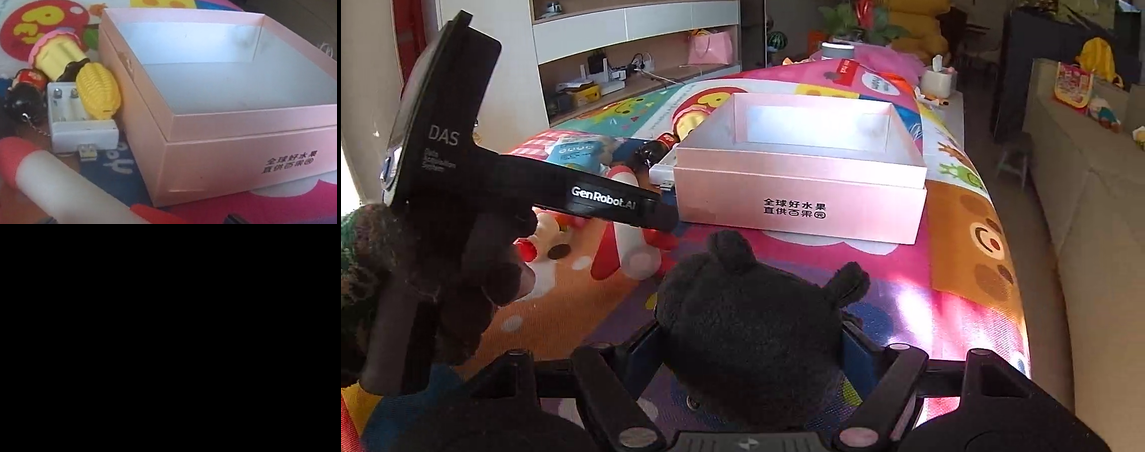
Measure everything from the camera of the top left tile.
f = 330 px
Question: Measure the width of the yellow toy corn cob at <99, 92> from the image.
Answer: 2.9 centimeters.

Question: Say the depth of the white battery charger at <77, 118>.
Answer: 24.8 centimeters.

